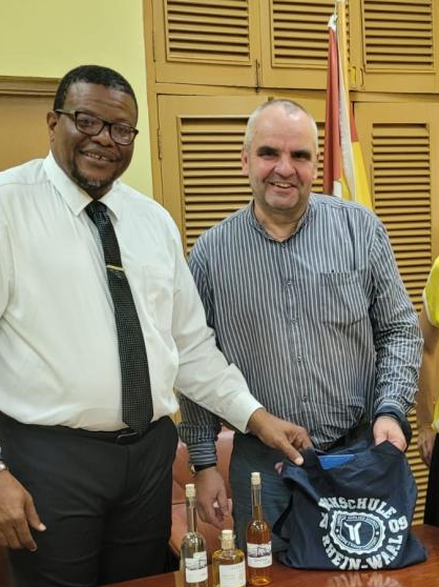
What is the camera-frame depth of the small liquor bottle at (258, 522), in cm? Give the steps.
Edges: (254, 472), (261, 586)
True size across the view ≈ 21.8 cm
Size in the image = √((261 − 254)² + (586 − 472)²) = 114 px
Focal length ≈ 940 px
Depth = focal length × true size / size in the image = 940 × 21.8 / 114 = 179.8 cm
